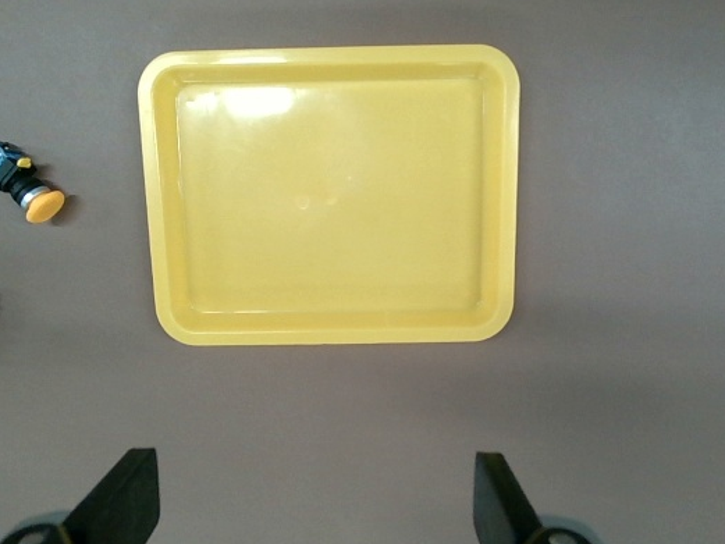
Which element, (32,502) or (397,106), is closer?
(397,106)

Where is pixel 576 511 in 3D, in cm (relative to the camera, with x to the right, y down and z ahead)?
(22.5, 25.1, 56.5)

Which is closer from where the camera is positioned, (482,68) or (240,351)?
(482,68)

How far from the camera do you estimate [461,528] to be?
56.9cm

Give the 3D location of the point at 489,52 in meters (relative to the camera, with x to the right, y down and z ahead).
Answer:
(0.108, -0.188, 0.459)

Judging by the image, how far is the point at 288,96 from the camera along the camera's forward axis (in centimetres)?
49.3

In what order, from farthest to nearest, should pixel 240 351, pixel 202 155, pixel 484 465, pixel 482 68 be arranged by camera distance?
pixel 240 351 → pixel 202 155 → pixel 482 68 → pixel 484 465

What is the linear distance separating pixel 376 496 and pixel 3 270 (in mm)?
441

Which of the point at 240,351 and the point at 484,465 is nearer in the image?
the point at 484,465

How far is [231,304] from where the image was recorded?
529 mm

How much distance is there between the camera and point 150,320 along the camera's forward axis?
20.99 inches

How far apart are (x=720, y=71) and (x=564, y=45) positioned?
0.474 ft

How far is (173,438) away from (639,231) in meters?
0.508

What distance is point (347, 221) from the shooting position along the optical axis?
514 millimetres

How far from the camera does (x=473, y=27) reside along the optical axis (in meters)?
0.481

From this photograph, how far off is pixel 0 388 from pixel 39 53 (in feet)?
1.104

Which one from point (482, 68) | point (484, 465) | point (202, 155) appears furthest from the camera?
point (202, 155)

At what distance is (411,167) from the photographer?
504mm

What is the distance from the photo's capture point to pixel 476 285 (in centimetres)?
52.5

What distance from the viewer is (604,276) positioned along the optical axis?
0.521 metres

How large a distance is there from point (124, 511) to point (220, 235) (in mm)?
408

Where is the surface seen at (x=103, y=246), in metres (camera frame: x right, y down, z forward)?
(-0.253, -0.024, 0.521)

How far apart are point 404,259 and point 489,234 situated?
83 millimetres
